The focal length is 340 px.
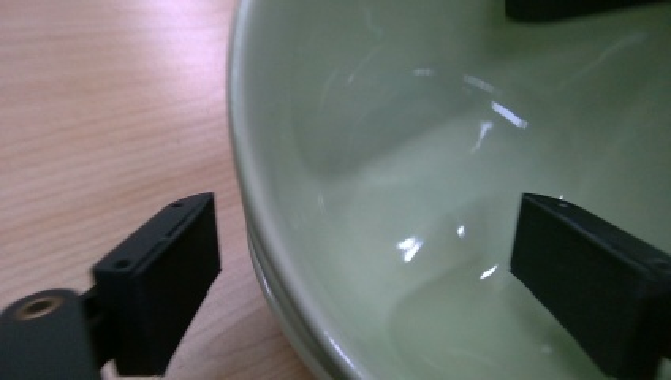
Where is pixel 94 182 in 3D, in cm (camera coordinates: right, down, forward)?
(-10.9, -0.3, 15.4)

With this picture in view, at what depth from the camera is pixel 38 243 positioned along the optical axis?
0.444 ft

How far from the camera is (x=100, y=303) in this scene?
6.0cm

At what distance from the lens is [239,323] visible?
0.13 m

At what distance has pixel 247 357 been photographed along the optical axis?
12.5 centimetres

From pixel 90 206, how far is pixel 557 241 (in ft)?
0.56

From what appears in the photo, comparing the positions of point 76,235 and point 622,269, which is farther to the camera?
point 76,235

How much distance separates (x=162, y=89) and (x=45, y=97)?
0.06m

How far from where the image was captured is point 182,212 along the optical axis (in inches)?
3.15

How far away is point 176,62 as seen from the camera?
0.678 feet

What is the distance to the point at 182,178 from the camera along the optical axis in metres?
0.16

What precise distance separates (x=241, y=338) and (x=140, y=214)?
70mm

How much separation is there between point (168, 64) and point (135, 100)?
0.04 m

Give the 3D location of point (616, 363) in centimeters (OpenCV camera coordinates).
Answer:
(5.2, 3.2, 6.3)

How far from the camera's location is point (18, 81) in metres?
0.18

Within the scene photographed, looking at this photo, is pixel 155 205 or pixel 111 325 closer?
pixel 111 325

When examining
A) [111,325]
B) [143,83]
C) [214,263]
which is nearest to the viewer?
[111,325]
